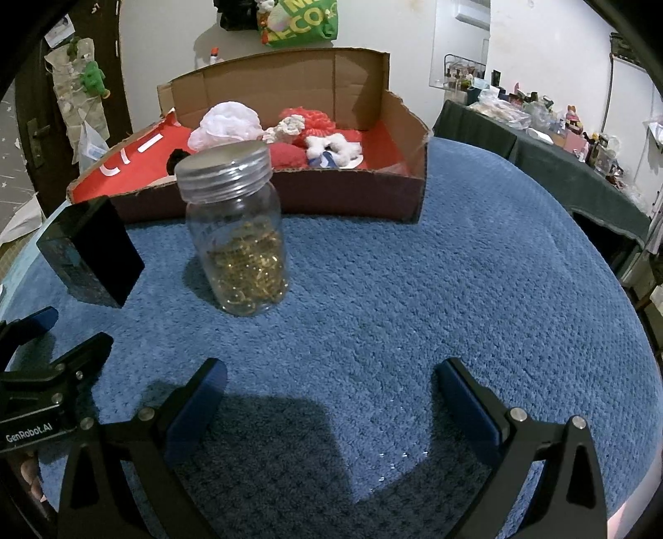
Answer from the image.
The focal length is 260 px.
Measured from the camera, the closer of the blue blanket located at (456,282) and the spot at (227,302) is the spot at (227,302).
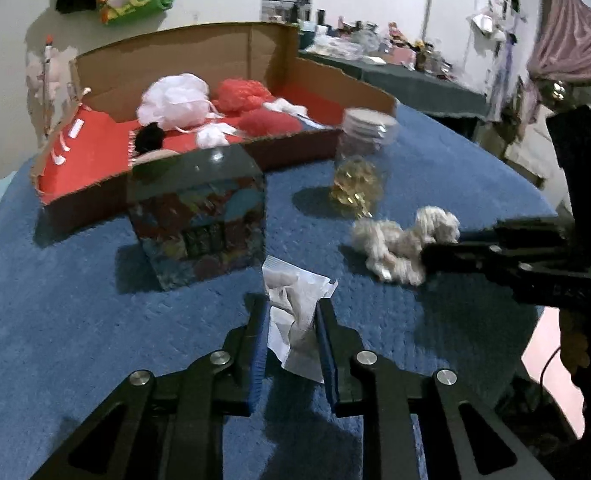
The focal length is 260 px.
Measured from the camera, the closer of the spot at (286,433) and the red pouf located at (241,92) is the spot at (286,433).
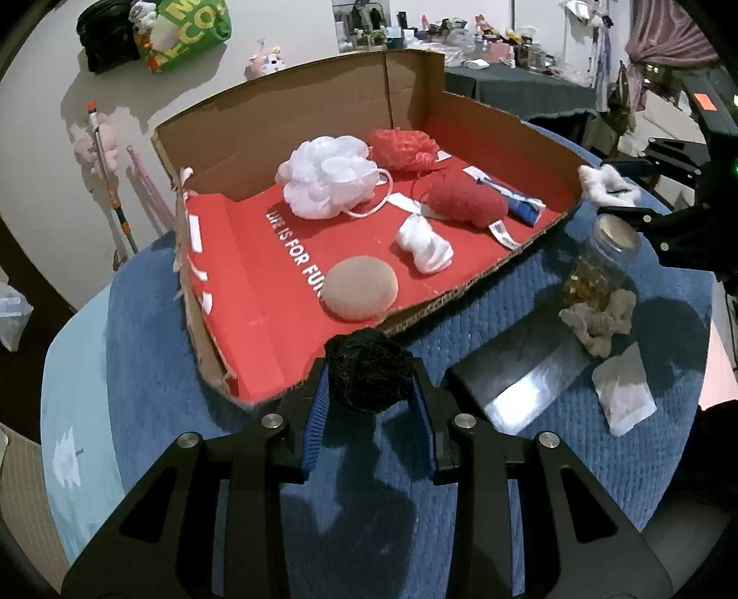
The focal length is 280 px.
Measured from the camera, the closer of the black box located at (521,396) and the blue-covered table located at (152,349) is the black box.
